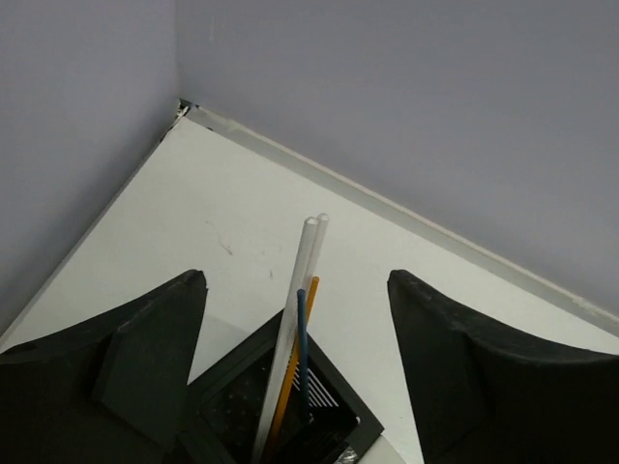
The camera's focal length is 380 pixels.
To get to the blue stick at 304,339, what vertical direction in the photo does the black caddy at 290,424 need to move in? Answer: up
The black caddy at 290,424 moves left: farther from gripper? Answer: yes
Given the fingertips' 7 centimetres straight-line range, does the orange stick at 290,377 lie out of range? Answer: yes
